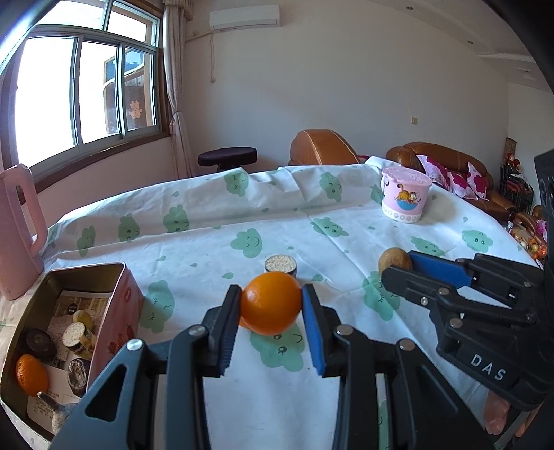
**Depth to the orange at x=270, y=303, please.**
10.7 centimetres

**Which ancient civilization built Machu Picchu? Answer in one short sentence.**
Machu Picchu was built by the Inca.

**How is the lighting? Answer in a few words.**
Bright daylight, with overexposed windows.

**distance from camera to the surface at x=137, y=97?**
138.1 centimetres

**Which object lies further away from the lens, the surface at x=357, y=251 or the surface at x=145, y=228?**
the surface at x=145, y=228

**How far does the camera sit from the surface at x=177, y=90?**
163.6 centimetres

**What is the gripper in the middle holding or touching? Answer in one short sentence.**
It is holding a round orange fruit between its black fingers.

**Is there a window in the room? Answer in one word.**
Yes

